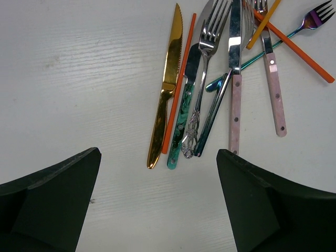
Distance from the fingertips to the silver fork located at (x=204, y=74): 161 mm.
For the fingertips to be even with the iridescent fork located at (x=315, y=17), the arm must advance 200 mm.
The distance from the camera to the pink-handled knife located at (x=234, y=110) is 270 mm.
The lateral move that lines the hand up with the gold knife located at (x=165, y=100) is 4 mm to the right.
The teal-handled knife located at (x=184, y=118) lies roughly 129 mm from the fingertips.
Horizontally, the iridescent fork located at (x=315, y=17) is offset from the gripper to the right.
